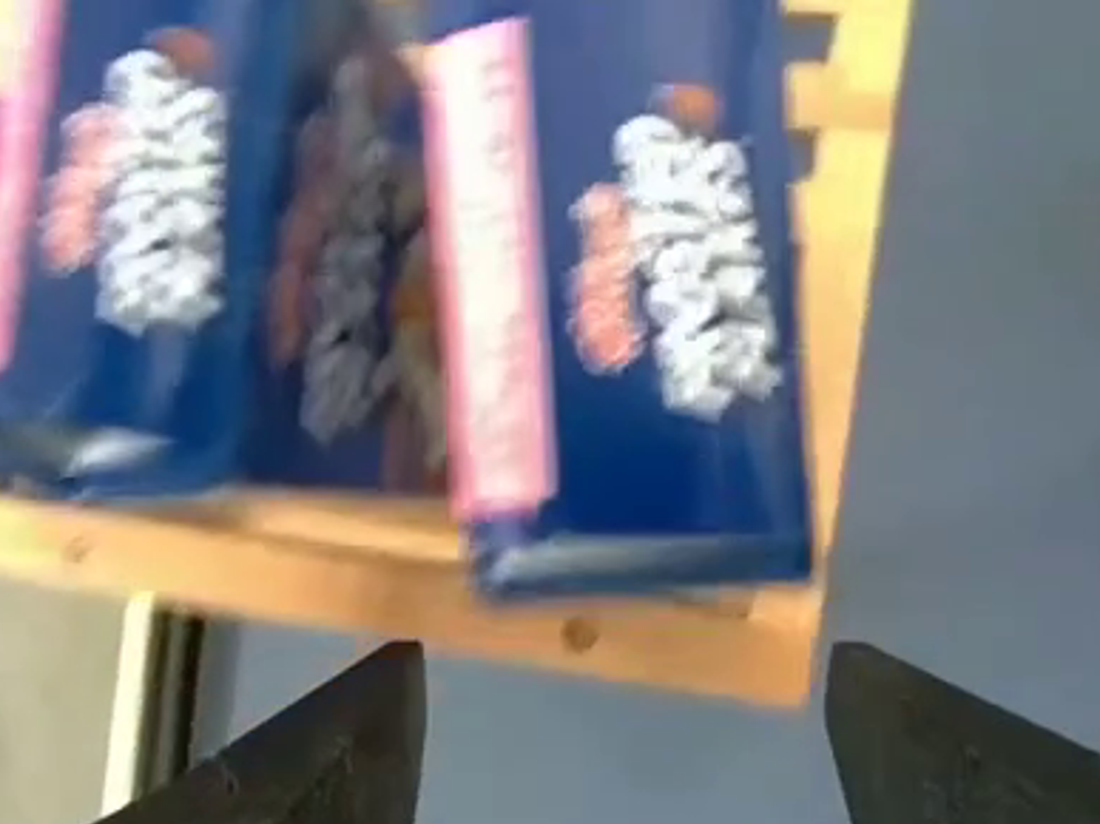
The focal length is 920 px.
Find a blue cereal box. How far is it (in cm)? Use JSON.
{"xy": [604, 103], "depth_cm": 9.8}
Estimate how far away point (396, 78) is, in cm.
14.3
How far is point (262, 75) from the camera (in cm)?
10.8
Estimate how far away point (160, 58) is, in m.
0.105
